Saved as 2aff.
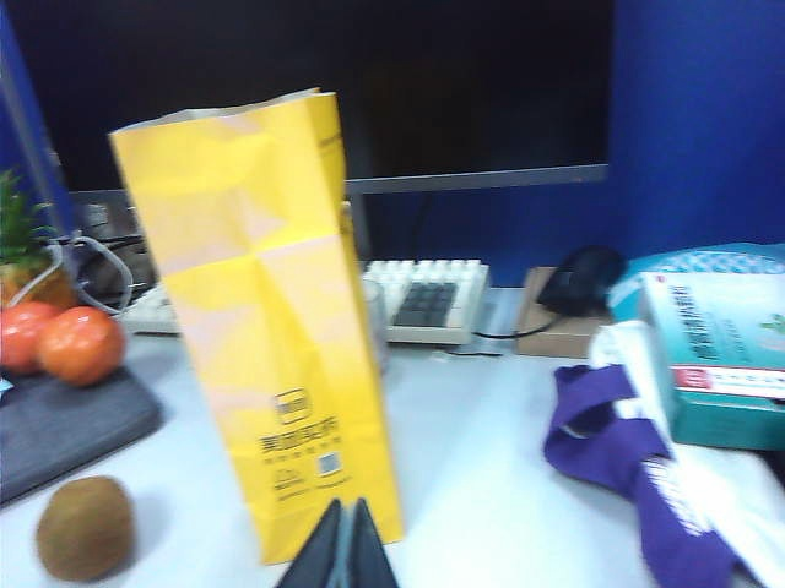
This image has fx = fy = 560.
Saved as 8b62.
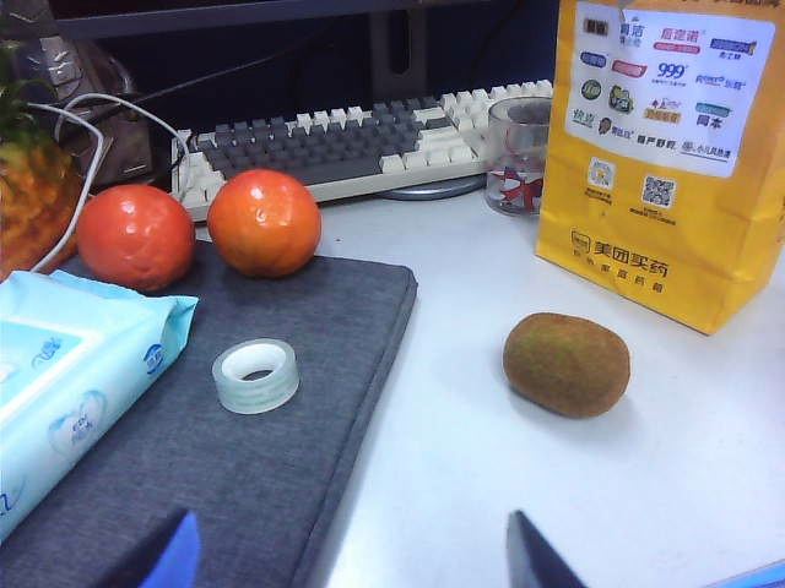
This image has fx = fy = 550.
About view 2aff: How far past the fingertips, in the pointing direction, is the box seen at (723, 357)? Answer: 8.5 in
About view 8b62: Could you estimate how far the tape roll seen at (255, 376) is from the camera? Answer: 13.1 in
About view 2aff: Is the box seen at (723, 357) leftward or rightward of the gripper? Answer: right
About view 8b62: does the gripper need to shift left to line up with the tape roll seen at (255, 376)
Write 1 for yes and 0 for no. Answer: 1
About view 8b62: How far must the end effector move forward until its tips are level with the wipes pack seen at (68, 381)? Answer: 6.3 in
